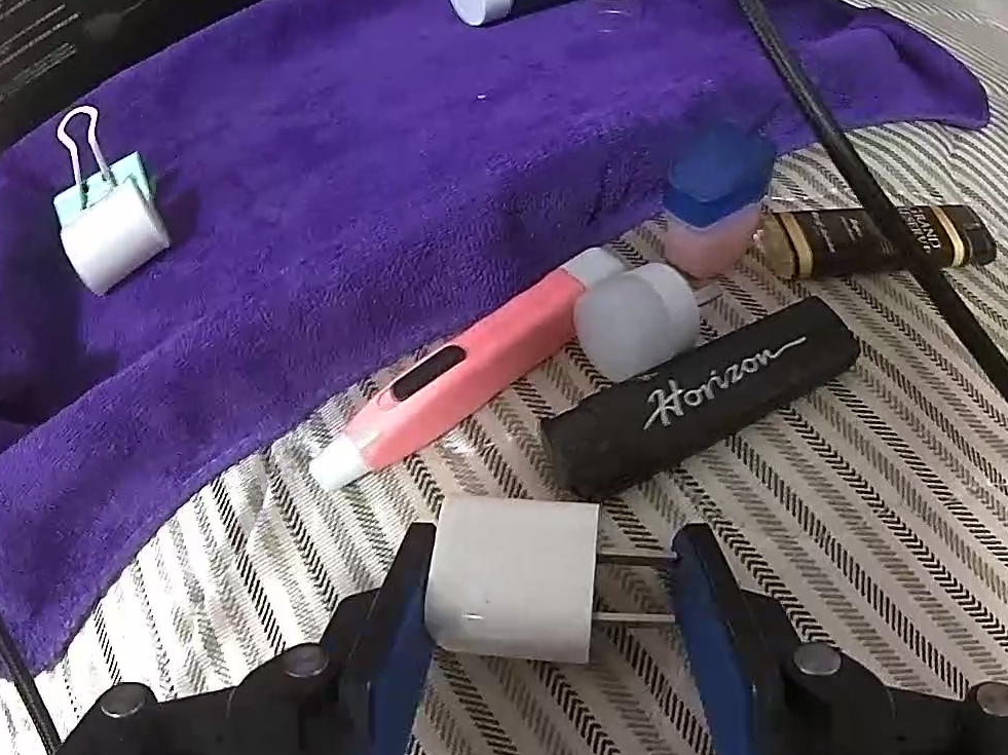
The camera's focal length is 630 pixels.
[request] To drag the brown tube toward the centre of the photo, which way should it be pulled, right or left?
[reply] Left
[request] Dragging the mouse pointer from the blue-capped pink bottle located at (717, 211) to the brown tube in this image, which way would it move, left or right?
[reply] Right
[request] Say someone nudges the black Horizon case located at (702, 395) straight away from the middle of the picture. Would it slide right or left?
[reply] Right
[request] If the white charger plug were perfectly sharp in this shot, would any blur on the brown tube come from it being in front of the focus or behind the focus?
[reply] Behind the focus
